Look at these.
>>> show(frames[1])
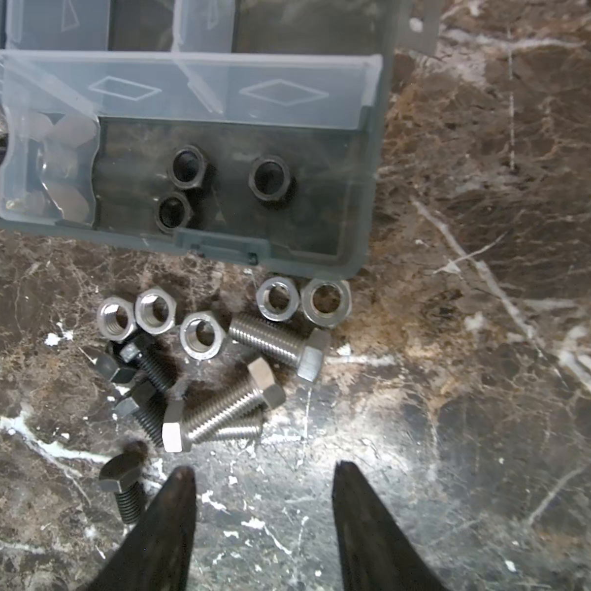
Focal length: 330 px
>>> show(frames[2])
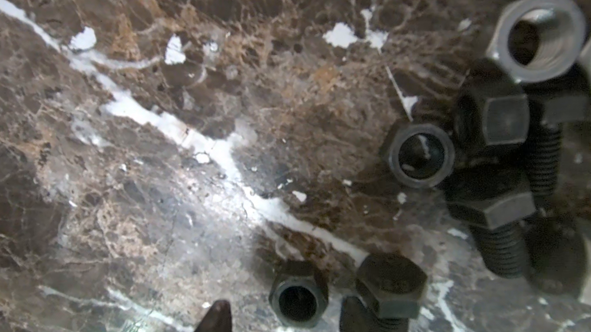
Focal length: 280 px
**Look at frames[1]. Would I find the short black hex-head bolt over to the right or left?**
left

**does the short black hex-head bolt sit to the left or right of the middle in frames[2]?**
right

